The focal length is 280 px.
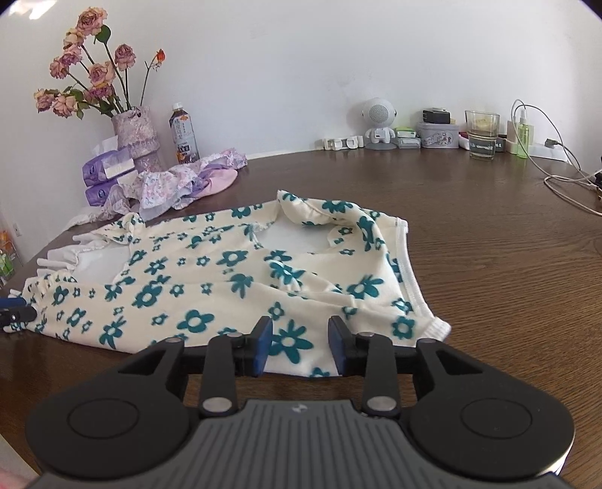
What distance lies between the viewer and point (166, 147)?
75.0 centimetres

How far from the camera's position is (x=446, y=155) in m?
0.56

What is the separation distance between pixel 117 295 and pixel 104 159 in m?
0.50

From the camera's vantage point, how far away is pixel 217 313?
200mm

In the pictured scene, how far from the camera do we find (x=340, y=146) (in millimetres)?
687

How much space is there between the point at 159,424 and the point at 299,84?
776 millimetres

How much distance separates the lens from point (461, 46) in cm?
52.3

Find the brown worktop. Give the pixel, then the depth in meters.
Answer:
(488, 233), 0.261 meters

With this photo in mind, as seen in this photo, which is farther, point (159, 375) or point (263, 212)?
point (263, 212)

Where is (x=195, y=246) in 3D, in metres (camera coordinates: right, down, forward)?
(-0.122, -0.009, 0.312)

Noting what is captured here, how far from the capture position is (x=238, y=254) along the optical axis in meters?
0.29

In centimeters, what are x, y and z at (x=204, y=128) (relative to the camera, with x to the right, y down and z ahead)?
(-27.8, -36.3, 72.8)

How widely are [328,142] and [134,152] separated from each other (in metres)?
0.54

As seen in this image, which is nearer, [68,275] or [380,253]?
[380,253]

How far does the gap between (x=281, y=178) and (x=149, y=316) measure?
15.27 inches

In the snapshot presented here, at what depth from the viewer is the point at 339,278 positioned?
0.742 feet

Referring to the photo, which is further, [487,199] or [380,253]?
[487,199]

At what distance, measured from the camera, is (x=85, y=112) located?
2.302 feet
